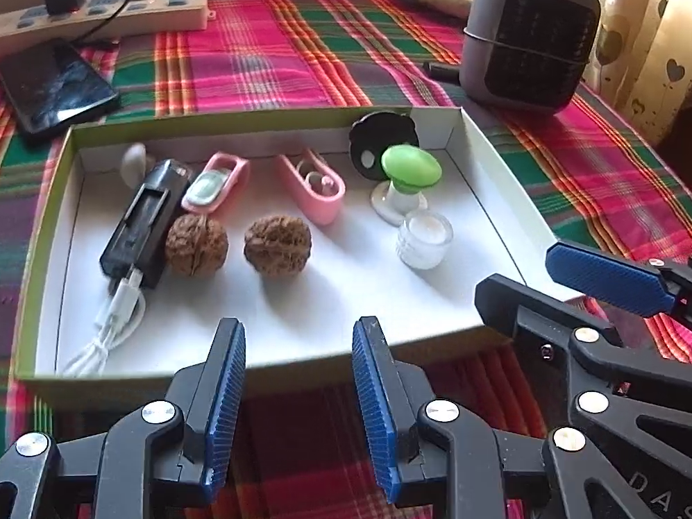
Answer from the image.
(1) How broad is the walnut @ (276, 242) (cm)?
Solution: 3 cm
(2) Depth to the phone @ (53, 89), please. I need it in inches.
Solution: 11 in
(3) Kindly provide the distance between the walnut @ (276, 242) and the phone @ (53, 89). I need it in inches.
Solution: 9 in
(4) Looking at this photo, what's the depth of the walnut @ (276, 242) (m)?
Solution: 0.18 m
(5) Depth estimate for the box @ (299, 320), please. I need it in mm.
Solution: 186 mm
